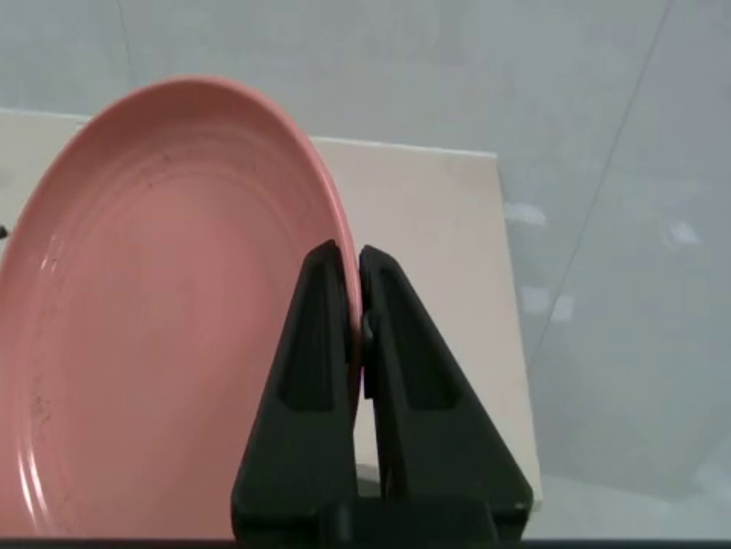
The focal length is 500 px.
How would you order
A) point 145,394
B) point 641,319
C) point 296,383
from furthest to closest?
point 641,319 → point 145,394 → point 296,383

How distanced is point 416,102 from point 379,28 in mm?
122

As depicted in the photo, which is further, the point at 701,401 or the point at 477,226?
the point at 701,401

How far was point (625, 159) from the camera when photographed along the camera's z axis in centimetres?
78.5

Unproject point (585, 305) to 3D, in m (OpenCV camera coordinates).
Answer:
(0.407, 0.059, 0.971)

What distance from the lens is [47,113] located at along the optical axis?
88.0 cm

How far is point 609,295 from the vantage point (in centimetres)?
94.7

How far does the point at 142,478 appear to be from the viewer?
0.477ft

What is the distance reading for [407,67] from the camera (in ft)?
2.440

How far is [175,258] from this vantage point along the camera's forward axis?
15.9 centimetres

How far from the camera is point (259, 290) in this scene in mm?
142

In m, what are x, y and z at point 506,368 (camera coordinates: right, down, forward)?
(0.115, 0.078, 0.426)

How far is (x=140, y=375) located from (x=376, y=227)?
1.522 ft

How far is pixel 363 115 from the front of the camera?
0.801 metres

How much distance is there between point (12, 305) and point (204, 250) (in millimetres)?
80

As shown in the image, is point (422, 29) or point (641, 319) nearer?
point (422, 29)

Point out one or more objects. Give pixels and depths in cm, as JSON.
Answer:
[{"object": "plate", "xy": [137, 319], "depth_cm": 16.2}]

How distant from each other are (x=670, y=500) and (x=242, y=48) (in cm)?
133.5
